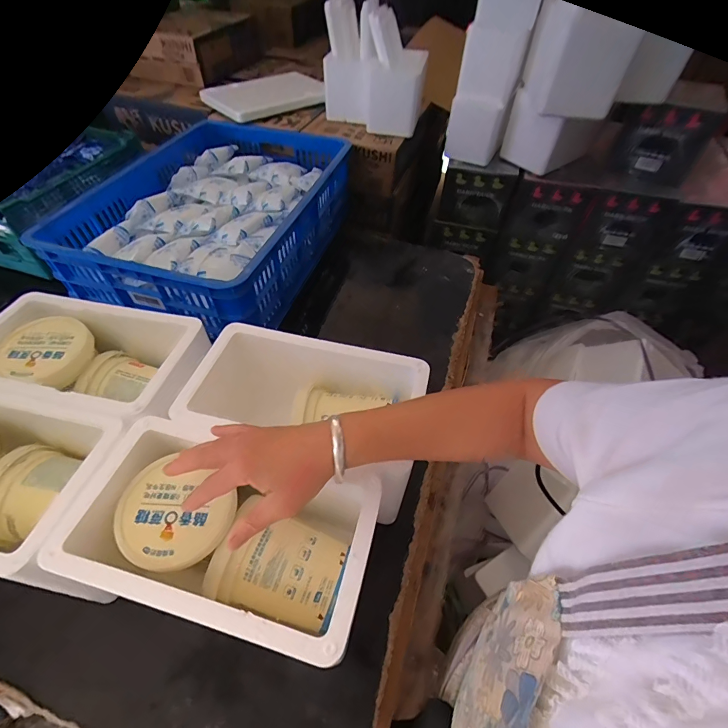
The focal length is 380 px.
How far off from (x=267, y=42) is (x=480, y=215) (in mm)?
1015

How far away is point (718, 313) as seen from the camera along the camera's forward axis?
1.043 meters

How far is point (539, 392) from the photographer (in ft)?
1.123

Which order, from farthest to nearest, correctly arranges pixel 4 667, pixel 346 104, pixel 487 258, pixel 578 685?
pixel 487 258 > pixel 346 104 > pixel 4 667 > pixel 578 685

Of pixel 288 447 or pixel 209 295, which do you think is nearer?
pixel 288 447

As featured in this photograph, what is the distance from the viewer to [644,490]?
204 mm

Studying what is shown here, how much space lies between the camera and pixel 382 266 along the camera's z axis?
0.938 m

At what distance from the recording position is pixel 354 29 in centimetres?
92.1

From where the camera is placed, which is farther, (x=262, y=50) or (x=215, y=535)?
(x=262, y=50)

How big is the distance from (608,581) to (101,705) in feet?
1.747

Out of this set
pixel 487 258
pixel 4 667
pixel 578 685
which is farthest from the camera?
pixel 487 258

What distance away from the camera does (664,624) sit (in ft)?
0.565

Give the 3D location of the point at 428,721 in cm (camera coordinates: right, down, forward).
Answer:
(6.2, 34.0, 35.7)

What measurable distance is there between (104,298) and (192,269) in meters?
0.188

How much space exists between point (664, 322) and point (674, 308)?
0.149 ft

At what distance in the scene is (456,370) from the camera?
72.5 centimetres

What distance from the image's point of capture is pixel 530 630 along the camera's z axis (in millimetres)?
231

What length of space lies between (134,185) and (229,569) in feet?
2.705

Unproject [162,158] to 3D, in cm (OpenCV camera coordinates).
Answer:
(-46.9, -47.8, 87.2)

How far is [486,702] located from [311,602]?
203 millimetres

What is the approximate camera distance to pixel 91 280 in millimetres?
674

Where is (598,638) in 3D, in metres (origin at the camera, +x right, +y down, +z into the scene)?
(0.121, 0.141, 0.193)

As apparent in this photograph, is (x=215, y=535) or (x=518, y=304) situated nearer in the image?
(x=215, y=535)
